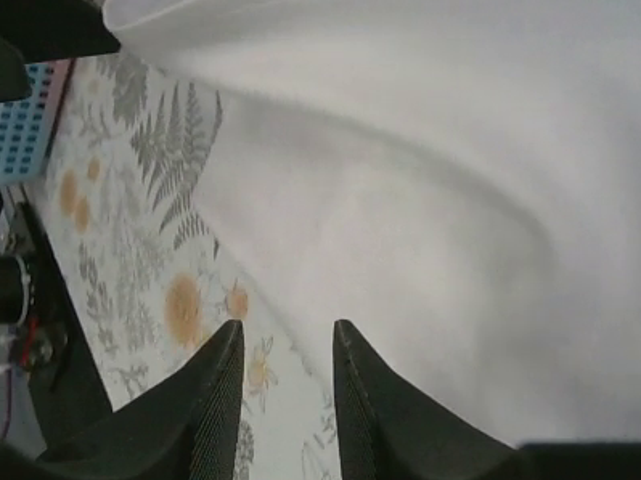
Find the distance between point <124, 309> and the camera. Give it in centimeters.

42.3 centimeters

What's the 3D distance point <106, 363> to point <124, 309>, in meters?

0.048 meters

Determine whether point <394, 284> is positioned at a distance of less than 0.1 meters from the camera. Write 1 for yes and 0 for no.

0

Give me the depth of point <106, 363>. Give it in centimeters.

44.0 centimeters

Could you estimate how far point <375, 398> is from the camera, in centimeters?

9.5 centimeters

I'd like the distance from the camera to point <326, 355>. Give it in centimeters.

26.0 centimeters

